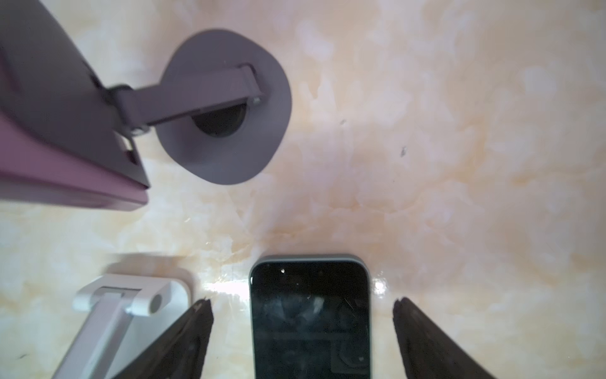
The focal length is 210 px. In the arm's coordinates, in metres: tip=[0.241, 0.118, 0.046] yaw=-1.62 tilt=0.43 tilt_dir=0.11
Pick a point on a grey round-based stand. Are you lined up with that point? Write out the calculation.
Grey round-based stand: pixel (226, 153)
Where the gripper would land: (302, 280)
Gap right in the picture ≈ -0.048 m
Gap up in the picture ≈ 0.071 m
Picture right, in the arm's axes = (cos(yaw), sin(yaw)) = (cos(-1.62), sin(-1.62)) = (-0.049, -0.999)
Picture up, in the arm's axes = (-sin(yaw), cos(yaw)) = (0.999, -0.049)
Move = gap right × picture right + gap up × picture up = -0.048 × (-0.049, -0.999) + 0.071 × (0.999, -0.049) = (0.073, 0.044) m
Target = tip + move = (0.241, 0.118) + (0.073, 0.044) = (0.314, 0.162) m
Distance to move = √(0.073² + 0.044²) = 0.085 m
Lined up (within 0.02 m)? 0.085 ≥ 0.02, so no
